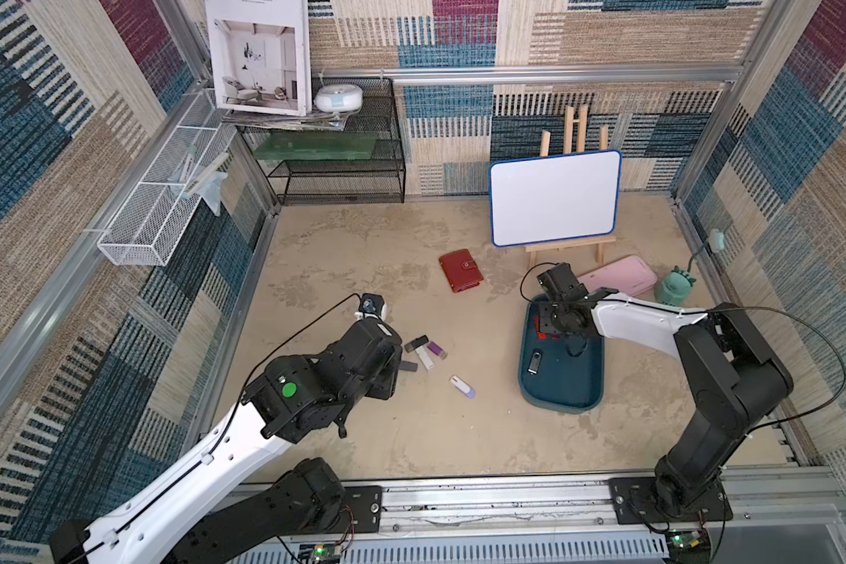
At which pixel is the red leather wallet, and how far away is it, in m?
(463, 274), 1.058 m
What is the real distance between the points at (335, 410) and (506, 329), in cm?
54.6
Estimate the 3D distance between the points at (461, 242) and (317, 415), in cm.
71.4
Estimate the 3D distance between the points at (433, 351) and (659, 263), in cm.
61.1
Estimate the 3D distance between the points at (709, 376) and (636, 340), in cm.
14.0
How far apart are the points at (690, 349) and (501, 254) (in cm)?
63.9
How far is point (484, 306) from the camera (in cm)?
101.7
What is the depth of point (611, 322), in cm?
66.6
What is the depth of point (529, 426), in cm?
84.0
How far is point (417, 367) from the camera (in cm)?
91.8
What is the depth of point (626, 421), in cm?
84.6
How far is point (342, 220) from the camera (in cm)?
118.7
